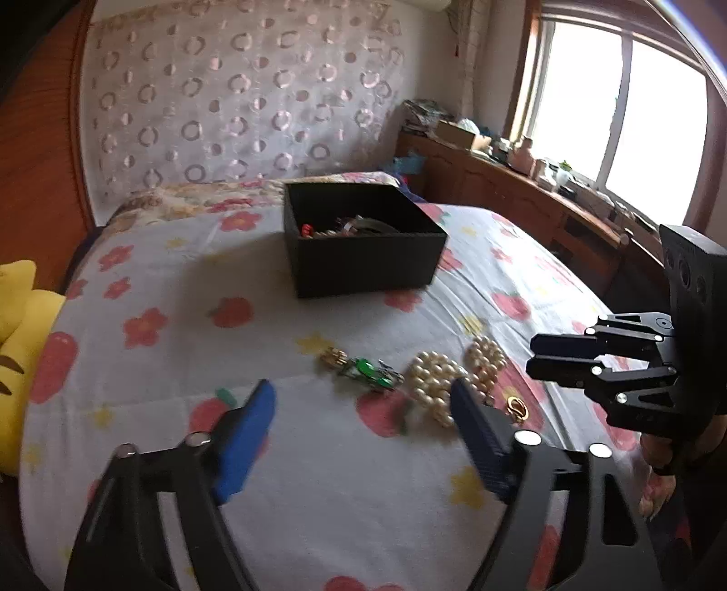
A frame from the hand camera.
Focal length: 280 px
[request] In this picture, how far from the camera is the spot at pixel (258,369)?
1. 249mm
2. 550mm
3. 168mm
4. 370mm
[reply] 3
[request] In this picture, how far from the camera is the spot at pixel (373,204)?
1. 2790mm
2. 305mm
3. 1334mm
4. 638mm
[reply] 2
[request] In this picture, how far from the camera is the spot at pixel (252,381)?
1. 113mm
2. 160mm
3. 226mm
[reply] 2
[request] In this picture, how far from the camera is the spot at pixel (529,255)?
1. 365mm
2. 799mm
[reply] 1
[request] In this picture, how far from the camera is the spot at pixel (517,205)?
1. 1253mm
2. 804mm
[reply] 1
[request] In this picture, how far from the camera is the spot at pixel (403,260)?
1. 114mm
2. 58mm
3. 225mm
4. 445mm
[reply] 3
